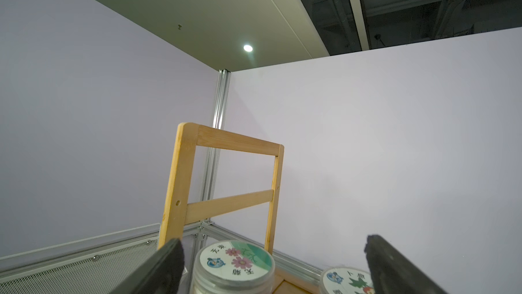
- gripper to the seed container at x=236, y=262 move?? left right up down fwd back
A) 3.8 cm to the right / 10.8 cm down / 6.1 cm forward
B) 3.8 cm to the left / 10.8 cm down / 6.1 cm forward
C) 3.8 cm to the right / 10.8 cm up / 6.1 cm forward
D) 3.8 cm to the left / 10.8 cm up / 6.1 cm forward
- B
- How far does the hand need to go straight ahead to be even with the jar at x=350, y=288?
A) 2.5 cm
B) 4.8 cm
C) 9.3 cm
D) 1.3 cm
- B
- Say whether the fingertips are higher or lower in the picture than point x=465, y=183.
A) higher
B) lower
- B
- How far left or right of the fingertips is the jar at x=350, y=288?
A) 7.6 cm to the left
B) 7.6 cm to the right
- B
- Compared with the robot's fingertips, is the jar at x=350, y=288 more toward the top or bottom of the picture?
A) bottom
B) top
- A
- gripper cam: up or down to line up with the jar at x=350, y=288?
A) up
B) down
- B
